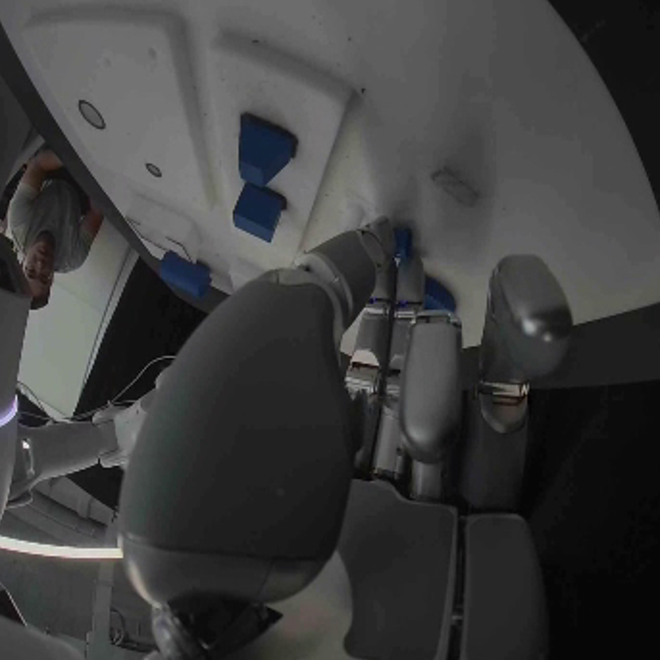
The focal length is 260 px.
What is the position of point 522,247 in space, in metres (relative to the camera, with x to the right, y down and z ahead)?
(0.090, -0.031, 0.100)

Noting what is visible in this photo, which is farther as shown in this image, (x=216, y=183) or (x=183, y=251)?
(x=183, y=251)

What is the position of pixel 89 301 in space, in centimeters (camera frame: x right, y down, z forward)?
(-142.7, -13.3, 114.0)

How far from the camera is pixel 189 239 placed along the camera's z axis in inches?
8.14

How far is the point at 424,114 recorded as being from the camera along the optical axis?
0.073 meters

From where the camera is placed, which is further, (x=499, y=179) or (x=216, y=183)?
(x=216, y=183)

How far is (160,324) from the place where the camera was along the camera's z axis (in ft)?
4.371

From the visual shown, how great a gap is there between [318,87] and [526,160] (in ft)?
0.244

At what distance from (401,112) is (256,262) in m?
0.180

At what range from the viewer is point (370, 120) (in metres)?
0.083

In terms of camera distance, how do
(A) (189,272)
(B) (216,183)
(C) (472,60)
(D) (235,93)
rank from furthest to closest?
(A) (189,272) > (B) (216,183) > (D) (235,93) > (C) (472,60)

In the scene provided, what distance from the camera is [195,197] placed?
149mm

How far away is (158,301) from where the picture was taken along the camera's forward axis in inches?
52.82

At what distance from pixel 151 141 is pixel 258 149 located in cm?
8.3

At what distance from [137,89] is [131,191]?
147mm

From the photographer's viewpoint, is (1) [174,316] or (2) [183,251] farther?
(1) [174,316]

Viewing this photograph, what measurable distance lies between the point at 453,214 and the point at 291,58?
0.273 feet

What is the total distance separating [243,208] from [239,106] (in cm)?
4.2

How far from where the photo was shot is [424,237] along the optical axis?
12.5 cm

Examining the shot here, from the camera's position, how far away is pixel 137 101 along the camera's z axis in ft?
0.278

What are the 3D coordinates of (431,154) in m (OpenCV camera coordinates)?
(0.039, -0.052, 0.085)

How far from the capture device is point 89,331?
3.689 ft

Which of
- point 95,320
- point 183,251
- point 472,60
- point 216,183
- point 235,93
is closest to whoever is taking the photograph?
point 472,60
